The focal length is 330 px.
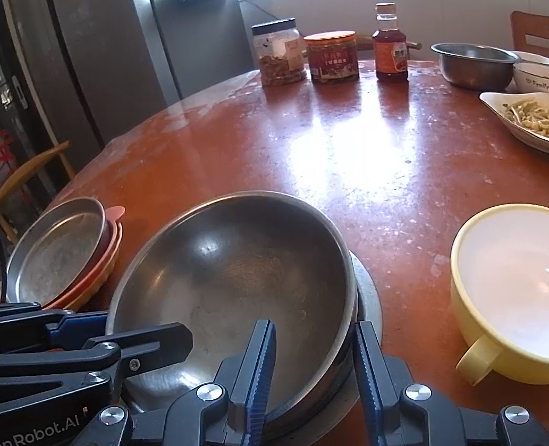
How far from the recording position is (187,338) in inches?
5.61

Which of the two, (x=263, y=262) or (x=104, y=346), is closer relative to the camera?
(x=104, y=346)

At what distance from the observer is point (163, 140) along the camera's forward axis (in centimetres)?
53.9

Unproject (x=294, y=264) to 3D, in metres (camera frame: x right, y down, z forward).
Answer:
(0.010, 0.021, 0.162)

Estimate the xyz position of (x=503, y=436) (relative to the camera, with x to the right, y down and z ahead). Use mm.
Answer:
(51, 49, 50)

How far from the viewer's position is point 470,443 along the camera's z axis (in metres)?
0.054

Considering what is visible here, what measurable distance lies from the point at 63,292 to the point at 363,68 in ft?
2.246

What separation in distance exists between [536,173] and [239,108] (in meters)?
0.488

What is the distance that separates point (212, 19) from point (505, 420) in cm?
143.5

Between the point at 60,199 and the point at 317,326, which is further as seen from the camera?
the point at 60,199

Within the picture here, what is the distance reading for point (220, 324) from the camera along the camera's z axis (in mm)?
168

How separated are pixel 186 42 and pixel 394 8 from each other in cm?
84.0

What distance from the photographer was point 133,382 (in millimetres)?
128

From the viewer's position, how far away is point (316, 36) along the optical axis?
57.3 cm

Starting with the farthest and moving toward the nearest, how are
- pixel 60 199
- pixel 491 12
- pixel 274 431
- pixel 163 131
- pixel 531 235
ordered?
pixel 491 12
pixel 163 131
pixel 60 199
pixel 531 235
pixel 274 431

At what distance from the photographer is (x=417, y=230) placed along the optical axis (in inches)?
9.24

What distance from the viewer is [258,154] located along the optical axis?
0.397 meters
